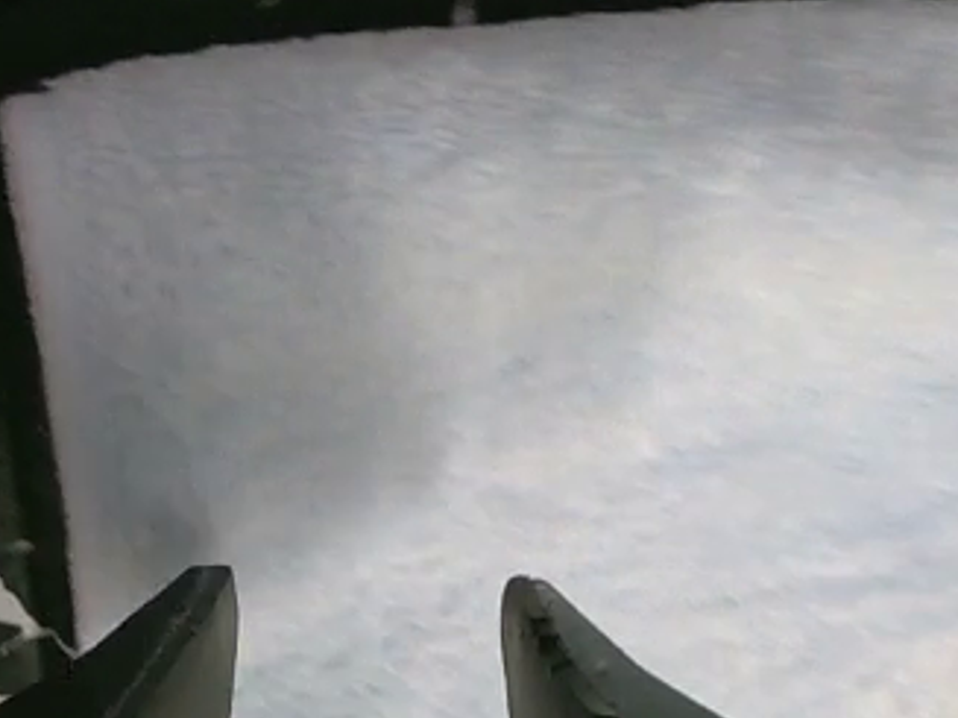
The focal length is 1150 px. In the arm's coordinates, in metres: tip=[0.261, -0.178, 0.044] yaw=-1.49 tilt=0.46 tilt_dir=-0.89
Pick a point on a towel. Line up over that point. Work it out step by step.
Towel: pixel (701, 361)
Where the gripper would land: (304, 497)
Gap right in the image: about 0.066 m
Gap up in the image: about 0.010 m
Image right, in the arm's axes = (cos(yaw), sin(yaw)) = (cos(-1.49), sin(-1.49)) = (0.081, -0.997)
Image up, in the arm's axes = (-sin(yaw), cos(yaw)) = (0.997, 0.081)
Move = gap right * image right + gap up * image up = 0.066 * (0.081, -0.997) + 0.010 * (0.997, 0.081) = (0.015, -0.065) m
Target = tip + move = (0.261, -0.178) + (0.015, -0.065) = (0.276, -0.243) m
Distance to move = sqrt(0.015^2 + (-0.065)^2) = 0.067 m
Lined up before the move (within 0.02 m)? 0.067 >= 0.02, so no
